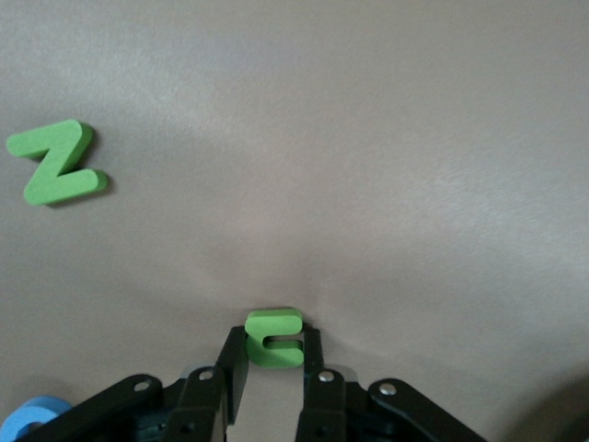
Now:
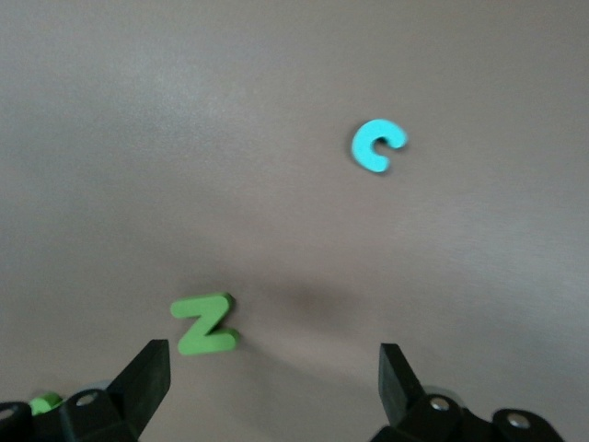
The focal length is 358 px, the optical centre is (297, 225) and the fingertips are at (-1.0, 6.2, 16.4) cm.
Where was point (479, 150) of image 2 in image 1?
out of view
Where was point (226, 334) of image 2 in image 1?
[86, 171]
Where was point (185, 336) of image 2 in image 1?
[31, 180]
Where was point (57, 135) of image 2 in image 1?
out of view
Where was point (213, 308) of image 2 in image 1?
[63, 136]
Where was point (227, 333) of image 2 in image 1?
[88, 170]
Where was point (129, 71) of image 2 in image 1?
out of view
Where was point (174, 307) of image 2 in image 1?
[11, 141]
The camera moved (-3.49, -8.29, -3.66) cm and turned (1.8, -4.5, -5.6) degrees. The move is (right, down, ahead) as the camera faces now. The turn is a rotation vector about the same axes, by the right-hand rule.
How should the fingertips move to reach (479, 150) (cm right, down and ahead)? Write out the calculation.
Match in image 1: out of view, so can't triangulate
Depth ~ 17.9 cm
Right of the camera = (x - centre x) * depth / focal length = (479 - 297) * 17.9 / 358 = 9.1 cm
Down from the camera = (y - centre y) * depth / focal length = (150 - 225) * 17.9 / 358 = -3.8 cm
From the fingertips = (right, down, depth) - fingertips = (9.1, -3.8, 17.9) - (-1.0, 6.2, 16.4) = (10.1, -10.0, 1.5) cm
Between the fingers? no
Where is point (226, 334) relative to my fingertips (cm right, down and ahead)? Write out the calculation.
Match in image 1: (86, 171)
Lens distortion: small
Without the rotation = (86, 171) rotated by (-1.8, 4.5, 5.6) degrees = (129, 166)
Shift in y = 166 - 334 = -168 px
Pixels from centre = 166 - 225 = -59 px
Depth = (focal length * move down - pixels from centre * move ahead) / shift = (358 * (-8.29) - (-59) * (-3.66)) / (-168) = (-2967.82 - 215.94) / (-168) = -3183.76 / (-168) = 19.0 cm
Right of the camera = (x - centre x) * depth / focal length = (226 - 297) * 19.0 / 358 = -3.8 cm
Down from the camera = (y - centre y) * depth / focal length = (334 - 225) * 19.0 / 358 = 5.8 cm
From the fingertips = (right, down, depth) - fingertips = (-3.8, 5.8, 19.0) - (-1.0, 6.2, 16.4) = (-2.8, -0.4, 2.6) cm
Between the fingers? no
